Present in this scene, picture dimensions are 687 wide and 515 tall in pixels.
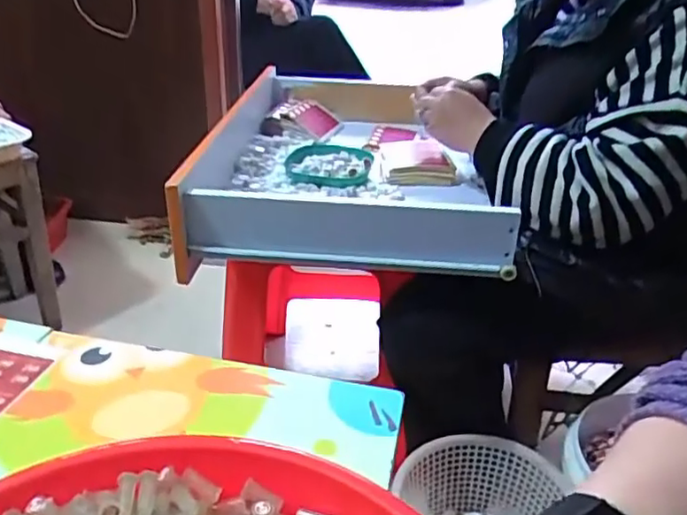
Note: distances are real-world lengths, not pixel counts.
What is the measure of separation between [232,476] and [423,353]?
49.2cm

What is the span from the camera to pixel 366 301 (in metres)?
1.317

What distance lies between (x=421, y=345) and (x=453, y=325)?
0.051 metres

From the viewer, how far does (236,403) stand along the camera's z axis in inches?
17.66

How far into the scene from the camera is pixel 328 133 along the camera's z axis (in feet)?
3.568

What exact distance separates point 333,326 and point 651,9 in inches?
34.93

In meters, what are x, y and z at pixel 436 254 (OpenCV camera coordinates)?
(0.109, -0.004, 0.712)

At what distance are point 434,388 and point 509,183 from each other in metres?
0.306

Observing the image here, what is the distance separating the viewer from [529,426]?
39.79 inches

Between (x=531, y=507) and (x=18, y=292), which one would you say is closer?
(x=531, y=507)

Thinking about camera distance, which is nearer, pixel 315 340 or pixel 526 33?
pixel 526 33

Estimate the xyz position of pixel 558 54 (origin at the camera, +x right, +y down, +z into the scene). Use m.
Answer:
(0.251, -0.238, 0.718)

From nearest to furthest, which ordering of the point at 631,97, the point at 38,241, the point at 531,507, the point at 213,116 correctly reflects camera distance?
1. the point at 631,97
2. the point at 531,507
3. the point at 38,241
4. the point at 213,116

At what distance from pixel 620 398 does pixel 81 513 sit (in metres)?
0.747

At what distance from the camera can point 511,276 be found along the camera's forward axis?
702 millimetres

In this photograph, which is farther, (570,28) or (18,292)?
(18,292)

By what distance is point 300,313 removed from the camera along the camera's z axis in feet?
4.405

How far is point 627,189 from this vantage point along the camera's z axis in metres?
0.664

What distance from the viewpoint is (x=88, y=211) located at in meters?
2.410

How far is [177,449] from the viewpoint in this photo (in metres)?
0.349

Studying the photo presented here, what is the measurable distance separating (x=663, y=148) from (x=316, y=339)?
861 mm

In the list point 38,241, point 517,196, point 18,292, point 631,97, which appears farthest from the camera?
point 18,292

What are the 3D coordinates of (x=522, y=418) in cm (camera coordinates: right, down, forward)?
(29.3, 26.4, 100.1)
